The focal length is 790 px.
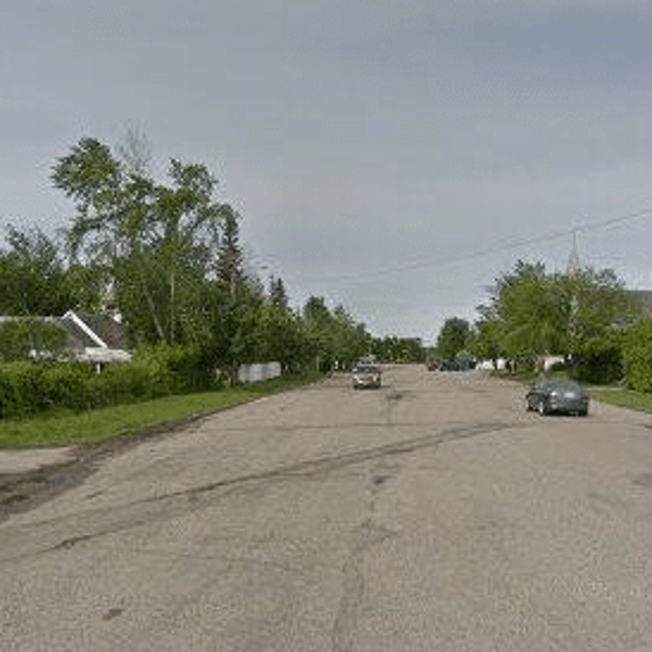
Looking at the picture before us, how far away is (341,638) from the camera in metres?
5.19

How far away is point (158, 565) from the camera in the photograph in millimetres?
7300

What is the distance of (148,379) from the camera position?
35.0 metres

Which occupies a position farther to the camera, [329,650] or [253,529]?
[253,529]

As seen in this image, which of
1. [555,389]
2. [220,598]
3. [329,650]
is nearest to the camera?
[329,650]

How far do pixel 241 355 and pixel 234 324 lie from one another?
337 centimetres

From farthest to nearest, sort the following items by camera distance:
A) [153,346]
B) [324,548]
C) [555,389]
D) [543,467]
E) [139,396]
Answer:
[153,346] > [139,396] > [555,389] > [543,467] > [324,548]

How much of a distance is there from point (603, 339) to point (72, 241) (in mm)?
32205

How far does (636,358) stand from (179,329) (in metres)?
24.2

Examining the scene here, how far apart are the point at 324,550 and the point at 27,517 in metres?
4.58

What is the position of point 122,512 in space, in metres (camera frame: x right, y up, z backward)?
(-2.58, -2.41, -10.09)

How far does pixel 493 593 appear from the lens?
6121 mm

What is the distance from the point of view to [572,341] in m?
49.8

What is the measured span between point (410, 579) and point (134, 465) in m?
9.67

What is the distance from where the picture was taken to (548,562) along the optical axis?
7.02 metres

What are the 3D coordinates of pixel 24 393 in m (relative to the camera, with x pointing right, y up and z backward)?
(-9.41, -2.19, -25.04)

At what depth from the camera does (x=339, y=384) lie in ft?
197

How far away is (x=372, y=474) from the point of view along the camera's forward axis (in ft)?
42.6

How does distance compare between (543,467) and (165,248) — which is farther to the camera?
(165,248)

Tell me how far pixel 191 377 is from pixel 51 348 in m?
7.46

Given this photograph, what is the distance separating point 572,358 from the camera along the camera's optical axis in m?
51.2

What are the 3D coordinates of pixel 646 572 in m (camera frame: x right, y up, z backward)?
(2.79, -2.15, -6.65)
